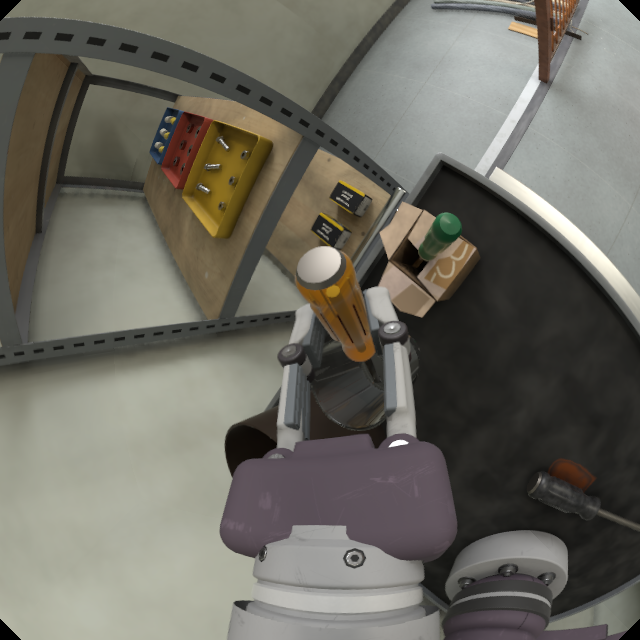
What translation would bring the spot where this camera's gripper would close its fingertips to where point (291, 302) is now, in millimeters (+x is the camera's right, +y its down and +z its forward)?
(-105, -60, 728)

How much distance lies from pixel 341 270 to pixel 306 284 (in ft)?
0.047

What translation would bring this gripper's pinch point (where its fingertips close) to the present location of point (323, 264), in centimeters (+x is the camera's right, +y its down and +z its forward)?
(-1.1, -2.4, -2.9)

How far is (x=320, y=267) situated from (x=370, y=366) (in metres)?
0.132

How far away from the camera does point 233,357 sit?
54.3cm

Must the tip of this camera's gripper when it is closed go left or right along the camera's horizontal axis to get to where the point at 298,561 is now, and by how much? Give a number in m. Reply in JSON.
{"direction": "left", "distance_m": 0.016}

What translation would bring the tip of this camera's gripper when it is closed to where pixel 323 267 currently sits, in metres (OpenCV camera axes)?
(-0.011, -0.022, -0.030)

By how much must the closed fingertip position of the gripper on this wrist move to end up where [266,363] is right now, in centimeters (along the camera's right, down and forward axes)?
(-13.3, 9.6, 45.4)

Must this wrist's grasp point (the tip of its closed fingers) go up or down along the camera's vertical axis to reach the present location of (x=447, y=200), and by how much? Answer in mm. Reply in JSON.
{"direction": "up", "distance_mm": 121}

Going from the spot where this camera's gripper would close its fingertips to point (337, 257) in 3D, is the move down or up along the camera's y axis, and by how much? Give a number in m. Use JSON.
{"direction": "up", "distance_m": 0.026}

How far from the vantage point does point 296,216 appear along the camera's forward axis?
35.68 inches

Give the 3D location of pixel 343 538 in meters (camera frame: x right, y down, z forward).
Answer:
(0.004, 0.041, 0.038)

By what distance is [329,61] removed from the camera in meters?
1.052

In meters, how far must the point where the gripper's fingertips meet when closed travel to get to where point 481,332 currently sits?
0.166

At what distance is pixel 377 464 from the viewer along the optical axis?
0.050 m

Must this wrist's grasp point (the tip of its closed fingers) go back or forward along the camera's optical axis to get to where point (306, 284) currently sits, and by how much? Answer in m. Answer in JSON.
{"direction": "back", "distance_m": 0.029}

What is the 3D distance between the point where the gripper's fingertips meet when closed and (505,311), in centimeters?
17.4

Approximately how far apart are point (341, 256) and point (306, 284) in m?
0.017

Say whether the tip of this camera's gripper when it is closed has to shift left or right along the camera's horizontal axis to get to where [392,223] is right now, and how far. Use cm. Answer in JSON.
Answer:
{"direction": "right", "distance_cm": 4.8}

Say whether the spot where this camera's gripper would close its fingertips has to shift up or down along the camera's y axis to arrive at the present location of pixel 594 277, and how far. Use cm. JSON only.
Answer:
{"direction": "up", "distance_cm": 3.9}
